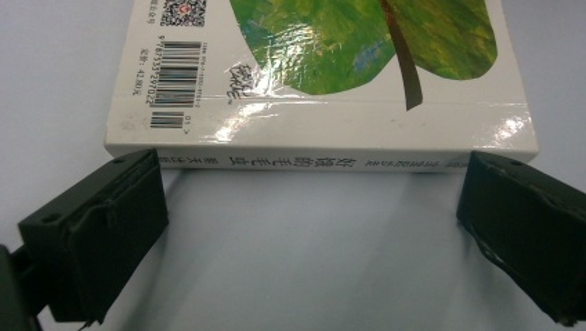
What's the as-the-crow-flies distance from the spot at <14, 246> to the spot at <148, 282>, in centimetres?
4.3 cm.
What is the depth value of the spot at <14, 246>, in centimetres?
9.0 cm.
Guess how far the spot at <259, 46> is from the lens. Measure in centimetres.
8.9 cm.
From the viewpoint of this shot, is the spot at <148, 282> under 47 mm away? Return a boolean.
False
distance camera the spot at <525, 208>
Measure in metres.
0.065 m.
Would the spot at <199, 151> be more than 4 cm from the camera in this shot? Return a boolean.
True
